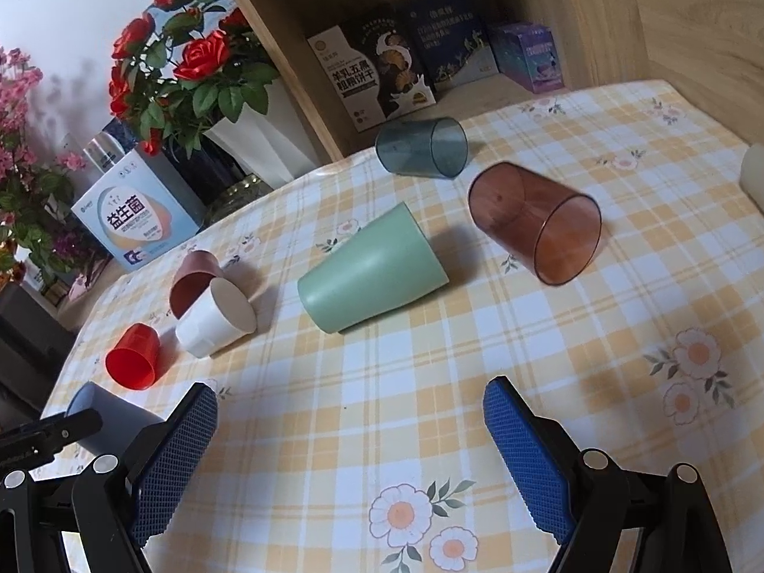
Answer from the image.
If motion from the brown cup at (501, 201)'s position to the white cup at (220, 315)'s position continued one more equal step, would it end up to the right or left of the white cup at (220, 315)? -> left
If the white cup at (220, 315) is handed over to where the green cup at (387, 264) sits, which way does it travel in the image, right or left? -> right
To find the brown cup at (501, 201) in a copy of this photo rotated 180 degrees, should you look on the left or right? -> left
